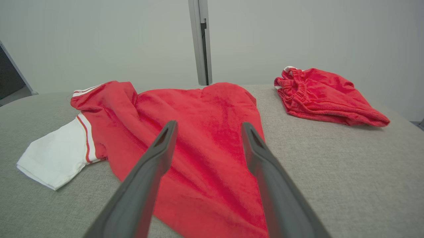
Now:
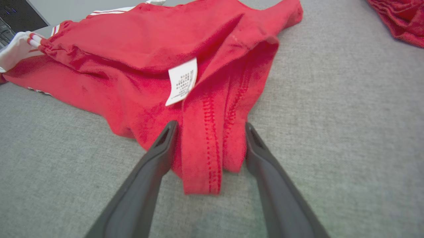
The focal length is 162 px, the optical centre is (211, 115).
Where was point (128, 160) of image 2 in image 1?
hidden
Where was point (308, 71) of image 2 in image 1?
hidden
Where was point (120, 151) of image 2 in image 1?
hidden
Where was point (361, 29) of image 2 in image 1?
[271, 109]
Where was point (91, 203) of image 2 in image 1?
hidden
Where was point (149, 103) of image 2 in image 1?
hidden
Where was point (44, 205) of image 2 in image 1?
[85, 222]
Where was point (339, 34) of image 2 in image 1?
[260, 112]
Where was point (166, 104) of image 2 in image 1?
hidden
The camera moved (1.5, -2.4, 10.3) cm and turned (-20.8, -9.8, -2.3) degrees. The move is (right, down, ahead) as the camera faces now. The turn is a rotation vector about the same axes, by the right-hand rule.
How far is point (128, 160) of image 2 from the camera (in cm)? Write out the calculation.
Same point in image 1: hidden, so can't triangulate
Depth by eye: about 11.1 cm
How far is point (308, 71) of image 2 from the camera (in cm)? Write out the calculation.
Same point in image 1: hidden, so can't triangulate
Depth by eye: about 13.0 cm
